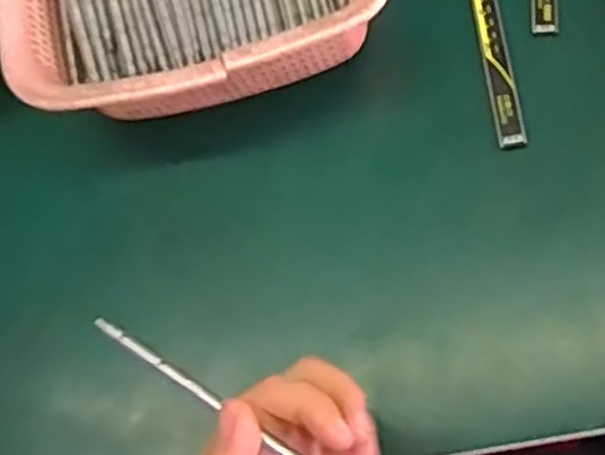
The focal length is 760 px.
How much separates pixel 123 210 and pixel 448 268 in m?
0.201

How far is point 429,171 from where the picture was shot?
17.85 inches

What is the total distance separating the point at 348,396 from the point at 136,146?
24.2 centimetres

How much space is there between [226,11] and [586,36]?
0.217m

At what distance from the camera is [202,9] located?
44.7 centimetres

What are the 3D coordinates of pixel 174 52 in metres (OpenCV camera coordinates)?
(-0.068, -0.097, 0.433)

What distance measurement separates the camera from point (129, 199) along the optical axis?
487 millimetres

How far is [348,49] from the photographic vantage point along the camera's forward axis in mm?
459

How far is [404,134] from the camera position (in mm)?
466

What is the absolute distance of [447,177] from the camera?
448 millimetres

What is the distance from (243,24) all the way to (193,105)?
0.063 meters

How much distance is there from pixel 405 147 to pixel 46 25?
0.220 meters

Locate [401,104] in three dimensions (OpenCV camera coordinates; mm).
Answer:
(63, -78, 473)

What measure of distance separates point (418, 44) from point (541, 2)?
0.083 metres

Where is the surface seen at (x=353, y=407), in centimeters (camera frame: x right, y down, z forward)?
(2.2, 7.3, 31.6)

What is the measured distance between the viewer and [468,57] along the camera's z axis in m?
0.460

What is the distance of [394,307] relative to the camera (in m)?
0.441

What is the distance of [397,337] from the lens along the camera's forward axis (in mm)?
433
